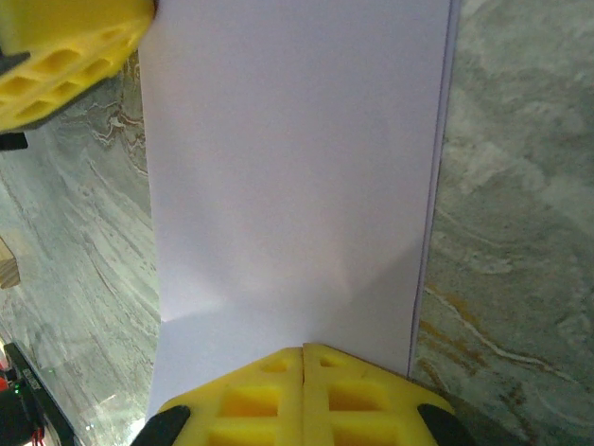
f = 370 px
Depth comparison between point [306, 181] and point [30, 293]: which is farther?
point [30, 293]
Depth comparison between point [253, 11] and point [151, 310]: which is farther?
point [151, 310]
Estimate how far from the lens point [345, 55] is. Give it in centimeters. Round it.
7cm
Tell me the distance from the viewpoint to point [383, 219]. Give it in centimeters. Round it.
7cm
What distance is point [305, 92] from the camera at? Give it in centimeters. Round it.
8cm
